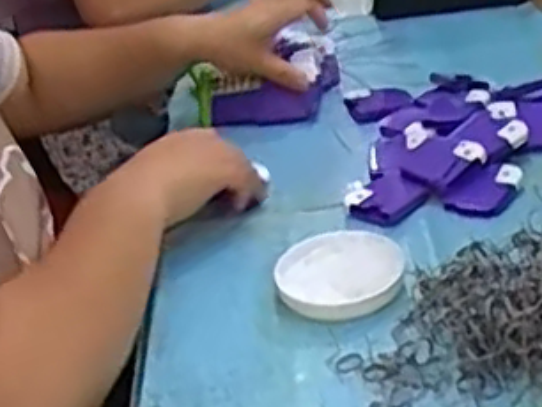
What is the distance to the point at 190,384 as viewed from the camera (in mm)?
687

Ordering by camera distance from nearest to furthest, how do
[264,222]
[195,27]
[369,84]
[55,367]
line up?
[55,367] → [264,222] → [195,27] → [369,84]

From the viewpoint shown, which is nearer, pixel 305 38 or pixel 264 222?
pixel 264 222

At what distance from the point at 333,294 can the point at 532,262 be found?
6.10 inches

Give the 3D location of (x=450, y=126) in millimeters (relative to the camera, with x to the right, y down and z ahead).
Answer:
(155, -66, 882)

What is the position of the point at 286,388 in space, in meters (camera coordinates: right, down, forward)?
(0.010, 0.117, 0.667)

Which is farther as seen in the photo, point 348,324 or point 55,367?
point 348,324

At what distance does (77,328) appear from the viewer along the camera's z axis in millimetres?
622

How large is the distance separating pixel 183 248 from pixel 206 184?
73 millimetres

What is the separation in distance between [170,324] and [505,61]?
53.9 cm

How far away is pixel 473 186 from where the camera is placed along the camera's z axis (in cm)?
82.3

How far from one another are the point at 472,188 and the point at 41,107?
431 millimetres

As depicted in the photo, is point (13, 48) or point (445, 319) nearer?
point (445, 319)

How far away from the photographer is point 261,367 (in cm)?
68.9

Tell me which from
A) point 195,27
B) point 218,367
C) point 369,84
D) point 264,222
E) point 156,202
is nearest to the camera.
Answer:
point 218,367

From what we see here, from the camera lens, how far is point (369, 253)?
75.3 centimetres

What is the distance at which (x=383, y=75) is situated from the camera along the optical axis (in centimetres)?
107.2

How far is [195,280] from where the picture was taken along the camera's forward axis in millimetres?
809

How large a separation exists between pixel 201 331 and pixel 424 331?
166mm

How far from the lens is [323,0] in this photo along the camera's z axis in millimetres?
995

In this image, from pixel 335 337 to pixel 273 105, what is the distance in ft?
1.21

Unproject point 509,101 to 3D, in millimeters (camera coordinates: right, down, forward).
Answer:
(210, -90, 896)

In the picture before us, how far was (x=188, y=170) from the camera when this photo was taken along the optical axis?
0.79 m
